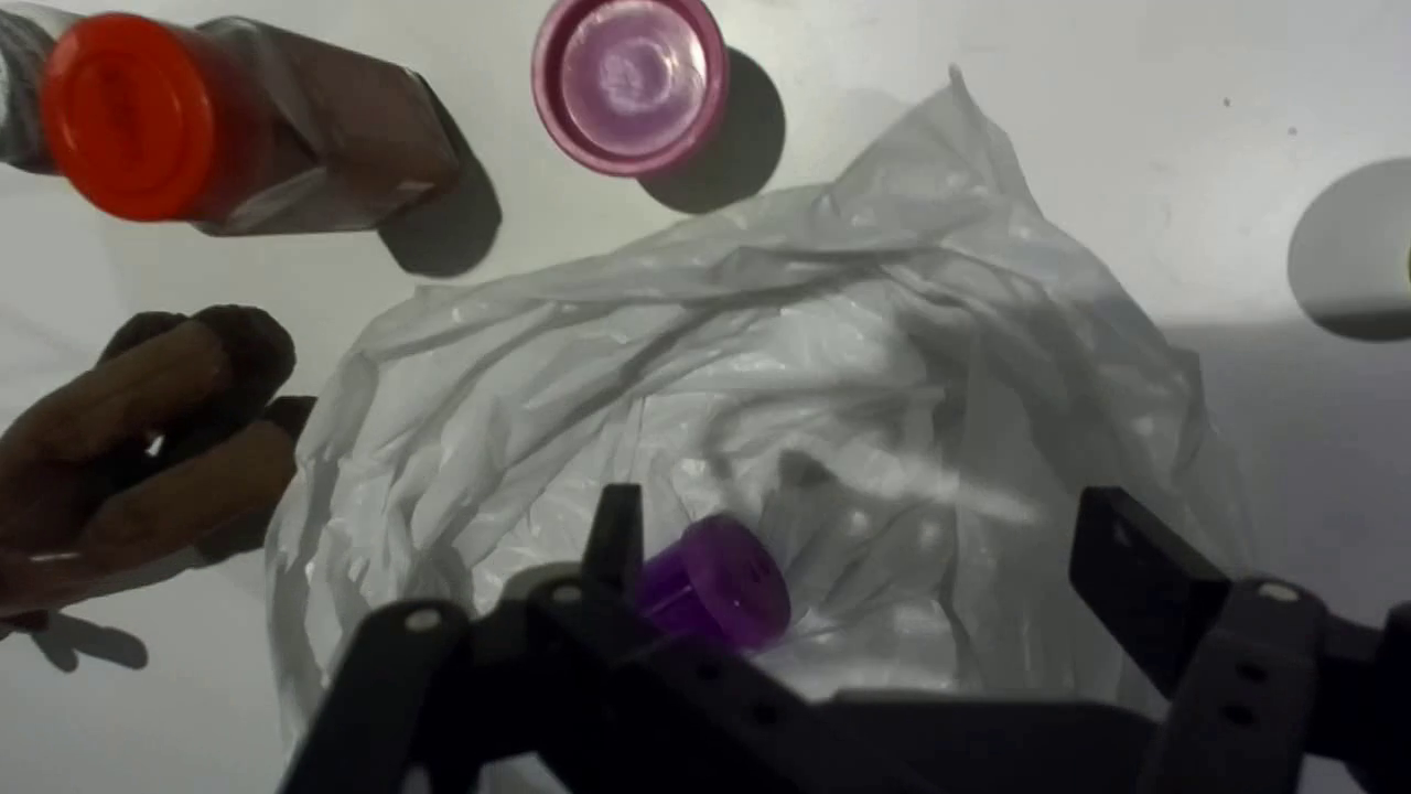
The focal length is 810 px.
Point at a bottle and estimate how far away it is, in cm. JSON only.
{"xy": [233, 128], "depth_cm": 17.8}
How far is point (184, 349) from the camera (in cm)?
27.0
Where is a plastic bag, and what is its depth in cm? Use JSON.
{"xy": [860, 365], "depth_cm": 26.0}
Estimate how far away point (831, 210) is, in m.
0.187
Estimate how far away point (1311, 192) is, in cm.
22.9
